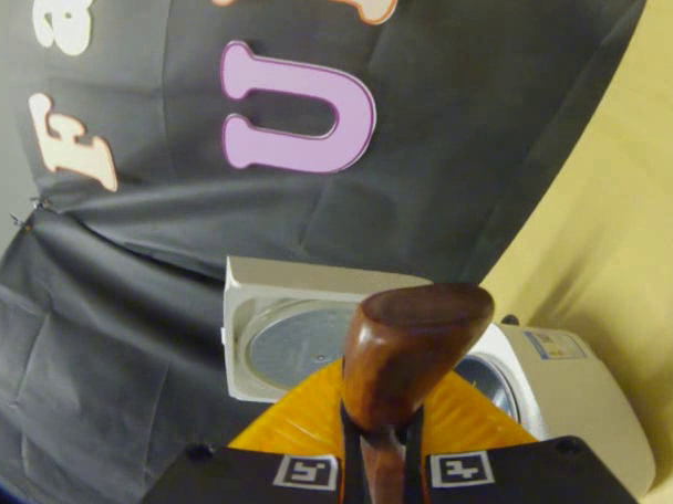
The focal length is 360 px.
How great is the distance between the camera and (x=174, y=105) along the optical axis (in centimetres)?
62.9

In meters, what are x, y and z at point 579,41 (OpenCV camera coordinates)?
(0.394, -0.387, 0.385)

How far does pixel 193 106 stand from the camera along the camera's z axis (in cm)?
62.5

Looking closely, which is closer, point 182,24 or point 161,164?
point 182,24

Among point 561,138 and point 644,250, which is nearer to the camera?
point 644,250

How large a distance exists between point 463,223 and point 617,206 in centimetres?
37.2

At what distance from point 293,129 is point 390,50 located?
0.245 meters

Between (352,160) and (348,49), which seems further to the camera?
(352,160)

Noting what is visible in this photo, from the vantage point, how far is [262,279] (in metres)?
0.297

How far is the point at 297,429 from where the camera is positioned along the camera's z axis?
0.308 ft

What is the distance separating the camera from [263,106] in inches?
23.71

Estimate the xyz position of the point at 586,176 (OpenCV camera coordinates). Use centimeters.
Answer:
(37.1, -11.9, 42.7)

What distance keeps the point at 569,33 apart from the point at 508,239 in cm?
50.6

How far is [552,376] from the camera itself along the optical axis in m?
0.253

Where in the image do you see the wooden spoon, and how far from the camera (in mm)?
[397,353], 75 mm

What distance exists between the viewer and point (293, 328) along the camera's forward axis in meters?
0.342

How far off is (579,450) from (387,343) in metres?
0.063

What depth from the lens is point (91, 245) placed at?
919 millimetres
